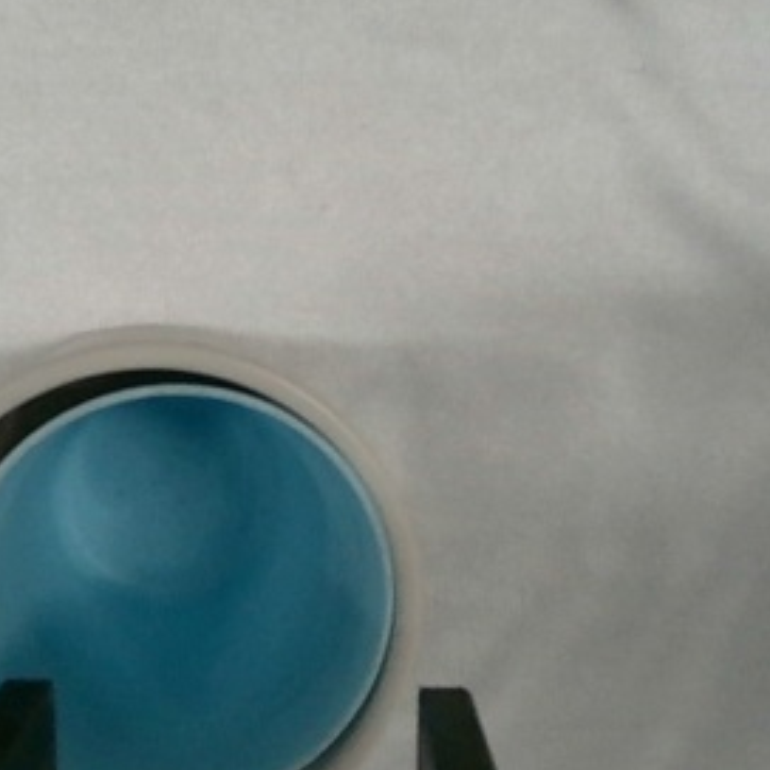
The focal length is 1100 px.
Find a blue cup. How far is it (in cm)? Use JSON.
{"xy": [168, 598], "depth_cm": 25.5}
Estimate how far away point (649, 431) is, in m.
0.285
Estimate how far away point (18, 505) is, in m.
0.217
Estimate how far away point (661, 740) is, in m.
0.296
